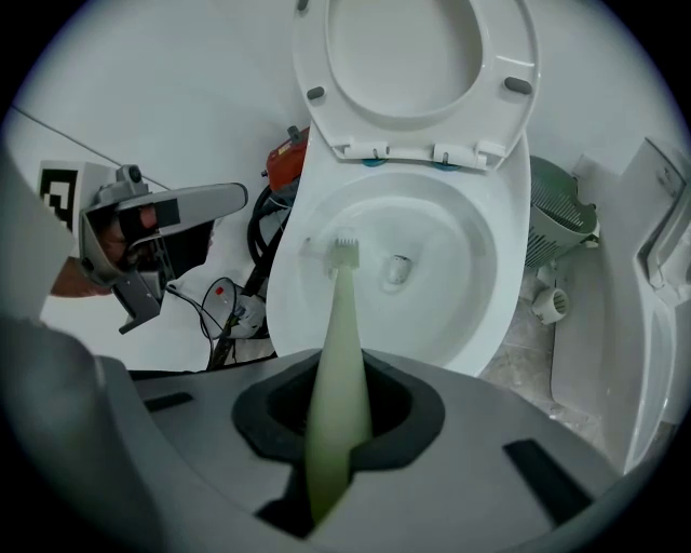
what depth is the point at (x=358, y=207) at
36.0 centimeters from the camera.
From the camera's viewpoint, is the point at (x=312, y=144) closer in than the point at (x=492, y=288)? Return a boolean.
False
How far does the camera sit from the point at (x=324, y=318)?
Roughly 29.4 centimeters from the viewpoint.
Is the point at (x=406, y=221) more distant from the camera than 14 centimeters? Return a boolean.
True
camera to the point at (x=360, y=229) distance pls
Roughly 38.0 centimeters from the viewpoint.
